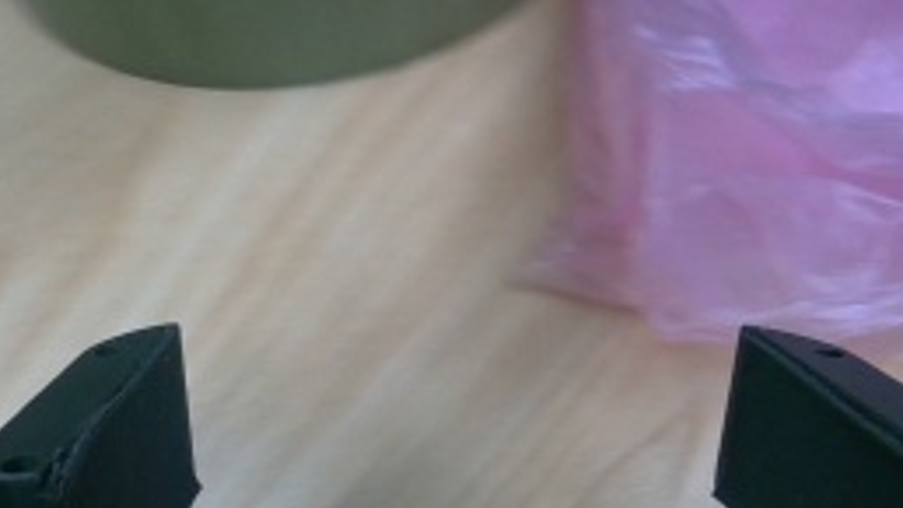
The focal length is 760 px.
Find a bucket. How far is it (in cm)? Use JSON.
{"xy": [264, 5], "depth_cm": 15.8}
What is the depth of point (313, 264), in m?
0.15
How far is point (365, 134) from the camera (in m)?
0.17
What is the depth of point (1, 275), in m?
0.15
